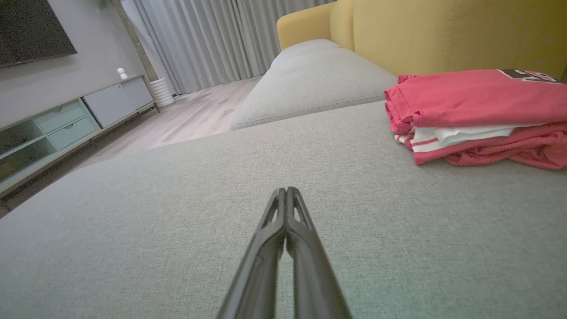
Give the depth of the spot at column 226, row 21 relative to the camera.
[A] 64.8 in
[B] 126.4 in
B
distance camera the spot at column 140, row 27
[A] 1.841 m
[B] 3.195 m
B
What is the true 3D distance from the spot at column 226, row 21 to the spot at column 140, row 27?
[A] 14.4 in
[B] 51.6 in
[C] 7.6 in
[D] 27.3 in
B
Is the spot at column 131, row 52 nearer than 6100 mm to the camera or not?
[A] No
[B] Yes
B
